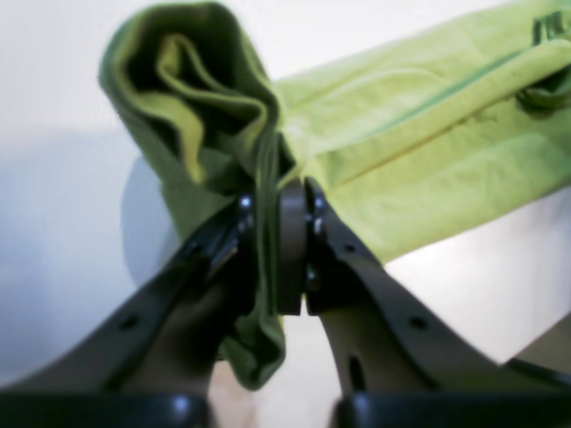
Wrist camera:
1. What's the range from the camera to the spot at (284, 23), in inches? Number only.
9.7
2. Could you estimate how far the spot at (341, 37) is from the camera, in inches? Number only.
10.2
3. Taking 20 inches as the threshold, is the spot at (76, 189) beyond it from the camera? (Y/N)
N
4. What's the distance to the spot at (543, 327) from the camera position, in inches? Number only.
10.0
